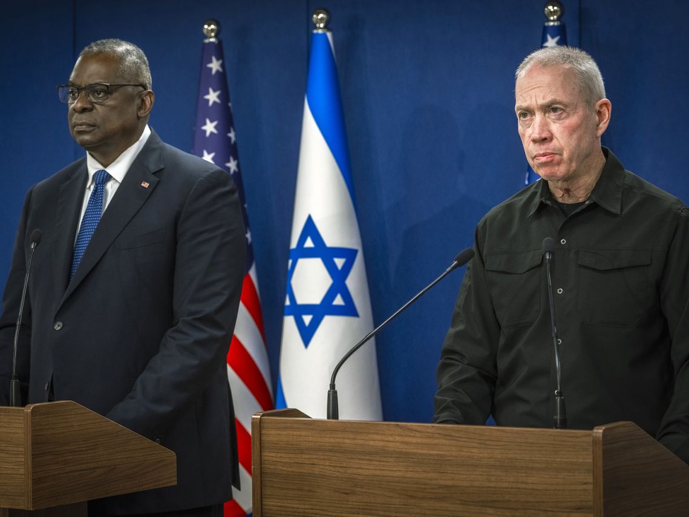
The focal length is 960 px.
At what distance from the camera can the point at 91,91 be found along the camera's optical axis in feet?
9.43

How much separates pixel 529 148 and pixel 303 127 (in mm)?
1835

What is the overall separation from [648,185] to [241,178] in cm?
231

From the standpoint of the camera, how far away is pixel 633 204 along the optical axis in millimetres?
2404

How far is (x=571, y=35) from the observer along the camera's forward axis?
13.3 ft

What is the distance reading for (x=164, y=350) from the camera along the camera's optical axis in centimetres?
259

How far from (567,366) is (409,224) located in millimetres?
2063

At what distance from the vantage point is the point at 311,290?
396cm

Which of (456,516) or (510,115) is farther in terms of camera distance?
(510,115)

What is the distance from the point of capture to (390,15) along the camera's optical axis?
14.3 ft

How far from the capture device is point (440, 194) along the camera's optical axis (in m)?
4.29

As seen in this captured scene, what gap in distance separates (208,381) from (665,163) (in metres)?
2.25

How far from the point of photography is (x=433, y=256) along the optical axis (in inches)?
169

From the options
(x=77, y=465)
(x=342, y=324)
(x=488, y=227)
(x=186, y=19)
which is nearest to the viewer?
(x=77, y=465)

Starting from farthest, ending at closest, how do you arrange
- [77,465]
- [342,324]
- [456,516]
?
[342,324] > [77,465] > [456,516]

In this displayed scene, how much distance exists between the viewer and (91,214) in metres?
2.81

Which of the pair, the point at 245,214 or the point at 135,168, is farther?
the point at 245,214

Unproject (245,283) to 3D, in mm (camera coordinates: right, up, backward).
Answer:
(-435, -110, -4213)

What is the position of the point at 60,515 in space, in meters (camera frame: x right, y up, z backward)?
(-0.65, -0.59, -2.20)

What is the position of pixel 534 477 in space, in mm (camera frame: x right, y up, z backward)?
(325, -375, -1652)

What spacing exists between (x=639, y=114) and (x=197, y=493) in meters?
2.45

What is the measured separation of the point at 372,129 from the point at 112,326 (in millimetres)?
2039
